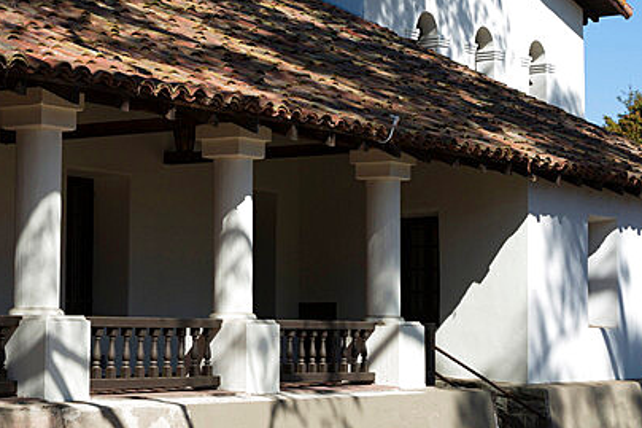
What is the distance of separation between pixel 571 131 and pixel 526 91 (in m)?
3.84

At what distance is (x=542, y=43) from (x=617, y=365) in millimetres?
6204

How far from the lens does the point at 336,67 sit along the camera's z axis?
52.7 ft

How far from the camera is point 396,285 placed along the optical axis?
1523 cm

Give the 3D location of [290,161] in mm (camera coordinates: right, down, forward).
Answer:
(-388, -657, 18658)

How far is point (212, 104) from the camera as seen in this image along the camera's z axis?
462 inches

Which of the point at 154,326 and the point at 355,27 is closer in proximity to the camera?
the point at 154,326

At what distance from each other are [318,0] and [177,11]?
18.0 feet

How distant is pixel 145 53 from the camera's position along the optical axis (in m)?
12.5

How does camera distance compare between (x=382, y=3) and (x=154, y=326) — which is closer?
(x=154, y=326)

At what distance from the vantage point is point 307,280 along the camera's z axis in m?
18.9

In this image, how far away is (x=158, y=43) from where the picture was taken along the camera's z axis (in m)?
13.2

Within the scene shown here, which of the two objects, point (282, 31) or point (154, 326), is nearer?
point (154, 326)

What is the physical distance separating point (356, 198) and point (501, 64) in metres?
4.64

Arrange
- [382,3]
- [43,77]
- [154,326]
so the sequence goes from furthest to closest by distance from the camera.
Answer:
1. [382,3]
2. [154,326]
3. [43,77]

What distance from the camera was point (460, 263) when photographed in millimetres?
17333

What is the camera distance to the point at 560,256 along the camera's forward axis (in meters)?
17.5

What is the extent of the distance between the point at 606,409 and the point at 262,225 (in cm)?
469

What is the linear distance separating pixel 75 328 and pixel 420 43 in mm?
10260

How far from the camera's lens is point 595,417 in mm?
17636

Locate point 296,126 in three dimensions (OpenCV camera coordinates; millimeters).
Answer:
(-214, -759, 12931)

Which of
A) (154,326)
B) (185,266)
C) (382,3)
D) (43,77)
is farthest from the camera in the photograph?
(382,3)

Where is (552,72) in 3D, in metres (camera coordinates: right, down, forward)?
(3.57, -2.19, 23.12)
